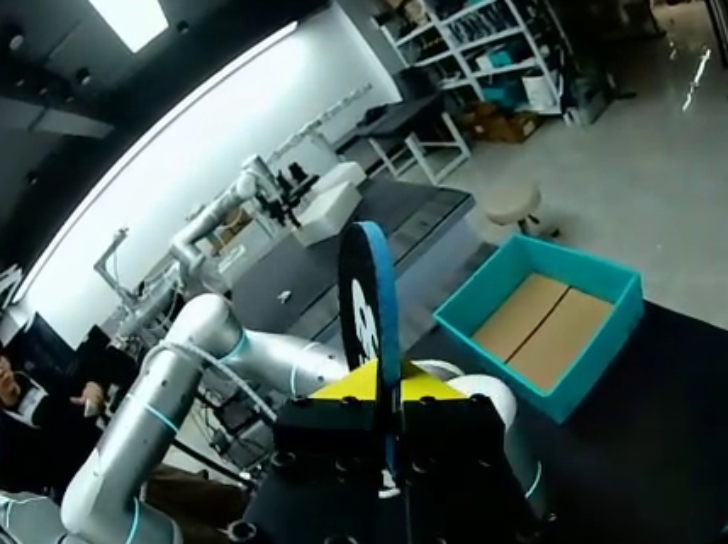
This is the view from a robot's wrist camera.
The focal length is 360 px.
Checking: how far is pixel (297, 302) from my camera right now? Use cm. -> 168.5 centimetres
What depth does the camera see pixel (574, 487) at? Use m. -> 0.459 metres
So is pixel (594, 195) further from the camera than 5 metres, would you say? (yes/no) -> no
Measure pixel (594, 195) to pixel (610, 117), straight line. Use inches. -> 45.4 inches
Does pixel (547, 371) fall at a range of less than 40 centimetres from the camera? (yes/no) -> no
